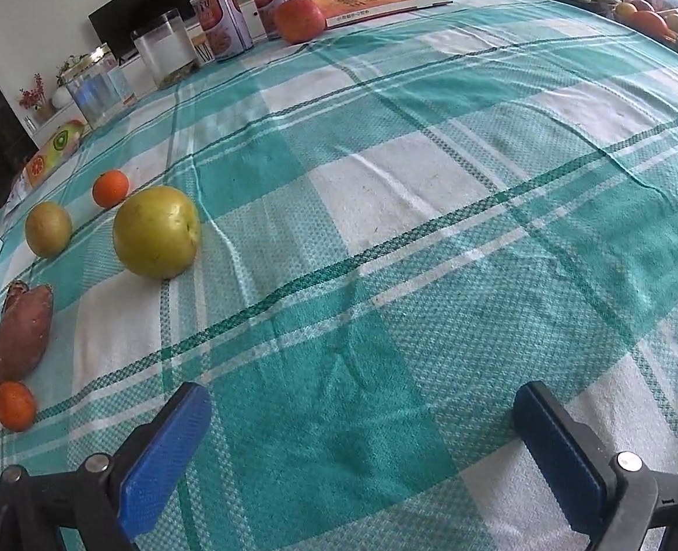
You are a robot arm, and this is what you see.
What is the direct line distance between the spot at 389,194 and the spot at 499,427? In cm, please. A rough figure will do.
approx 12 cm
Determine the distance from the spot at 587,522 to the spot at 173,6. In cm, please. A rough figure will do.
It's about 307 cm.
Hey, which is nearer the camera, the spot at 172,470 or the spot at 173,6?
The spot at 172,470, I think.
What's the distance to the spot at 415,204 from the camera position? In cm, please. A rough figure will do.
Its depth is about 17 cm.
